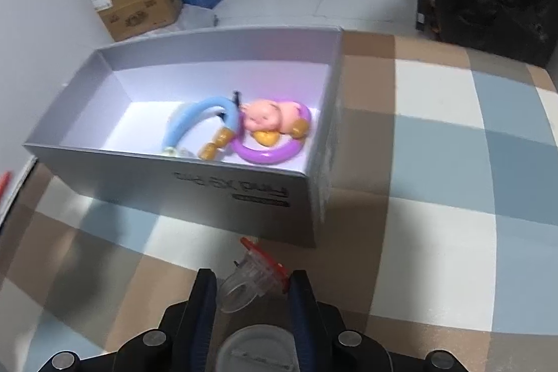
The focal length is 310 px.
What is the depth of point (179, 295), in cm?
15.2
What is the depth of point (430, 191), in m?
0.146
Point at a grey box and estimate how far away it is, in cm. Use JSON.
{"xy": [98, 136], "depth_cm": 21.9}
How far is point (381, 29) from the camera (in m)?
0.868
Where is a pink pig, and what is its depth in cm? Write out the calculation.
Position in the image: (263, 116)
Edge pixels: (244, 115), (300, 117)
Apparent size = √((300 - 244)² + (117 - 115)²) = 56 px
Actual size ≈ 3.3 cm
Distance from the camera = focal length × actual size / apparent size = 310 × 3.3 / 56 = 18.3 cm
